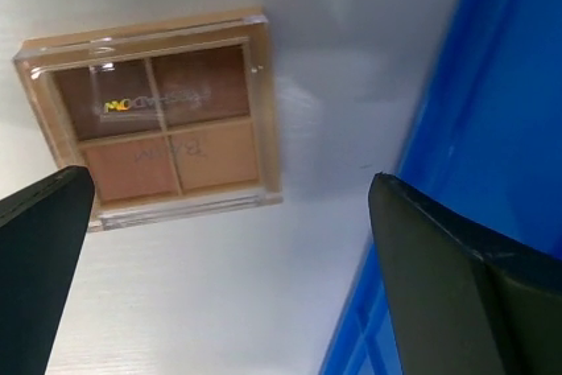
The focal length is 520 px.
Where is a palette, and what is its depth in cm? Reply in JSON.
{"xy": [161, 107], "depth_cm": 15.1}
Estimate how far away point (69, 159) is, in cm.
15.9
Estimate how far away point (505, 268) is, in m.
0.078
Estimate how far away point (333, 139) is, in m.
0.174
